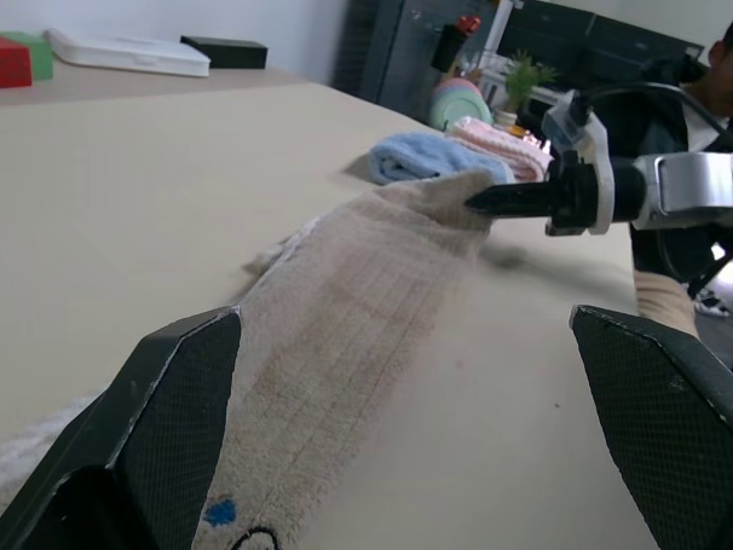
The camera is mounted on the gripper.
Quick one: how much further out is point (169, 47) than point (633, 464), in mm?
616

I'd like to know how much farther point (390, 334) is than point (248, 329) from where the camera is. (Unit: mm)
46

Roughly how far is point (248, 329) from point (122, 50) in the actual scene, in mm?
567

